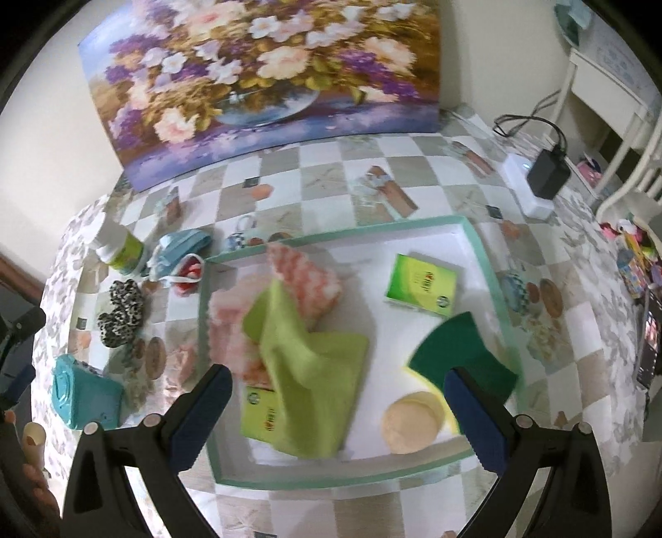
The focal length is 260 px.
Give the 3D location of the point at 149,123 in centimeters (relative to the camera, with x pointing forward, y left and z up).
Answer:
(27.1, 31.6, 28.4)

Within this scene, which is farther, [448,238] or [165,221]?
[165,221]

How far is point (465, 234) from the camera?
0.819 ft

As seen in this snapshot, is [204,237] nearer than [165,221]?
Yes

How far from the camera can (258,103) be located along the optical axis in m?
0.296

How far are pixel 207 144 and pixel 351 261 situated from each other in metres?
0.326

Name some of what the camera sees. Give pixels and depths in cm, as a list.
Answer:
- pink cloth (306,277): 22.5 cm
- white tray (475,248): 23.9 cm
- lime cloth (314,372): 17.4 cm
- leopard scrunchie (121,312): 23.9 cm

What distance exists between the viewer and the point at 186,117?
28.6 centimetres

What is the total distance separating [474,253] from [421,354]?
0.425 ft

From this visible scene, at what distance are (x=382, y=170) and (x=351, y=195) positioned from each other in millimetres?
64

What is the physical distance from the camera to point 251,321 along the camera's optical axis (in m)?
0.195

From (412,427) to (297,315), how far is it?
132mm

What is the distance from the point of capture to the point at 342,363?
0.191 m

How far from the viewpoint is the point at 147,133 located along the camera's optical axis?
0.284 metres

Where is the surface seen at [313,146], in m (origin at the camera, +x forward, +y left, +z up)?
(0.351, 0.035, 0.227)

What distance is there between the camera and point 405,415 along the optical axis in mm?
189

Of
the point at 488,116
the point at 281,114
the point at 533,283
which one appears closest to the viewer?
the point at 533,283

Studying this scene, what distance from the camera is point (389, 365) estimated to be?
0.719 ft
